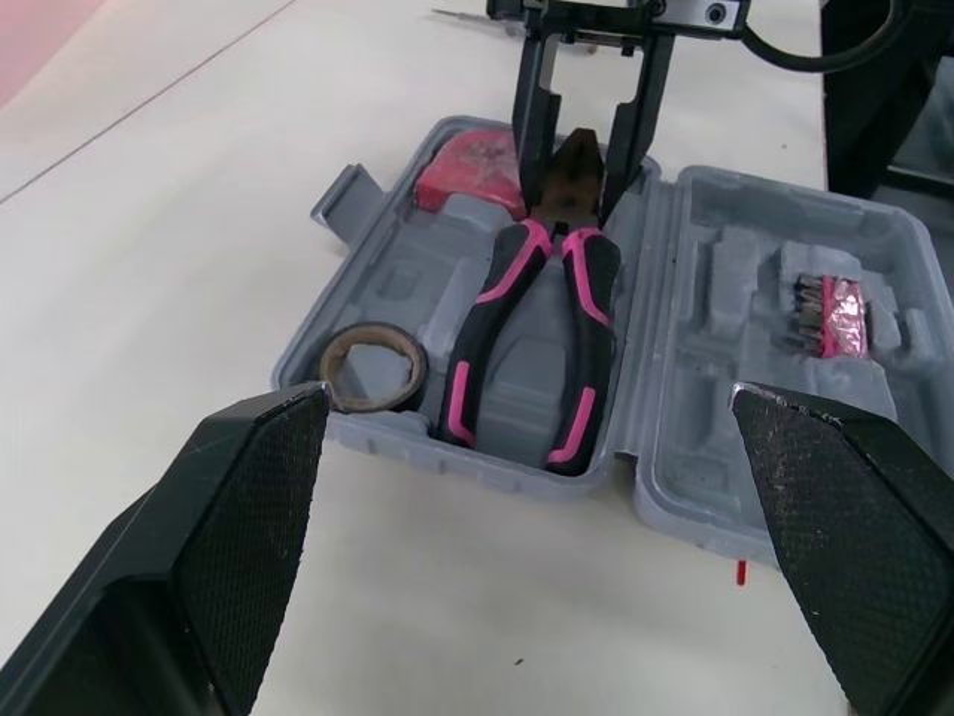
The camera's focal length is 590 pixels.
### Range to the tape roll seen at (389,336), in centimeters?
22.8

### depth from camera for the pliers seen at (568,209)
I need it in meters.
0.246

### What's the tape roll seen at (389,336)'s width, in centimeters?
4.0

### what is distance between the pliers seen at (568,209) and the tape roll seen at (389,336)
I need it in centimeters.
9.2

